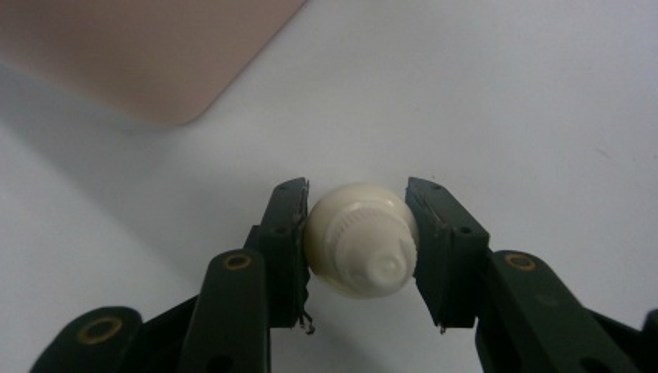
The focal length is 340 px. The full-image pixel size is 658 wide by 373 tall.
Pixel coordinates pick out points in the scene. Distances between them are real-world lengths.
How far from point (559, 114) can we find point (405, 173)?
2.87 inches

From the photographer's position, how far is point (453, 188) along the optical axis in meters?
0.14

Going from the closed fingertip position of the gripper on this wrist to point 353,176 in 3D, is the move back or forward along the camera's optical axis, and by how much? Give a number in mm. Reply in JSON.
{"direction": "forward", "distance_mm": 32}

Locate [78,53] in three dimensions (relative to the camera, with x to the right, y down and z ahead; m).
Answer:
(-0.057, -0.030, 0.076)

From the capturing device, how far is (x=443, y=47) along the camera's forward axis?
0.483 ft

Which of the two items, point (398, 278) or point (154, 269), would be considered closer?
point (398, 278)

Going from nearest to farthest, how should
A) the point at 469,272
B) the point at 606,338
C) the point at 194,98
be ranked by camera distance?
the point at 606,338, the point at 469,272, the point at 194,98

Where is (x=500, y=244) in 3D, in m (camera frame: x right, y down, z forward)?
(0.073, 0.025, 0.143)

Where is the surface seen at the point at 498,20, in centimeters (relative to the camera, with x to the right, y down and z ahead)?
(7.6, -7.3, 14.8)

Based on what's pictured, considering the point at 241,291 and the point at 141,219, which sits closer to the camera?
the point at 241,291

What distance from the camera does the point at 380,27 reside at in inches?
5.81

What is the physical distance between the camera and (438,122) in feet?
0.48

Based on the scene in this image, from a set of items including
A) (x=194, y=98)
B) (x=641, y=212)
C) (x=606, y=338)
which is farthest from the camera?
(x=641, y=212)

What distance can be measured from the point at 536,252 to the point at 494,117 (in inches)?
2.39

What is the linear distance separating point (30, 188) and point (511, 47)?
217mm

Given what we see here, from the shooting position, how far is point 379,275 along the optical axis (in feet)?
0.25

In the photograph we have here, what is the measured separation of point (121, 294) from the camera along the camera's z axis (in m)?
0.14

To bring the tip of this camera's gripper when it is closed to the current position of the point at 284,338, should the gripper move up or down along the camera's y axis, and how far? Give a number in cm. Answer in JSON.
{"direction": "down", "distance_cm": 5.7}

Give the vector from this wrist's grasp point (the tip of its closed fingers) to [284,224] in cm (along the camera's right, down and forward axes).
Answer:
(-1.9, 0.2, -3.4)

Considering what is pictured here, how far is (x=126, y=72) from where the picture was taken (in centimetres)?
9.0

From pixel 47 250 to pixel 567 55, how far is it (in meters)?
0.24

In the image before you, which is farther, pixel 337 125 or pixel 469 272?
pixel 337 125

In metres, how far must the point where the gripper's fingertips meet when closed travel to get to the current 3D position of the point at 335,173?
0.03

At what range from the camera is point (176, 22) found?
8.9 cm

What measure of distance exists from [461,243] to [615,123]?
5.01 inches

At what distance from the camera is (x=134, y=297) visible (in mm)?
140

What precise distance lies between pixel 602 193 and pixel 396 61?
106mm
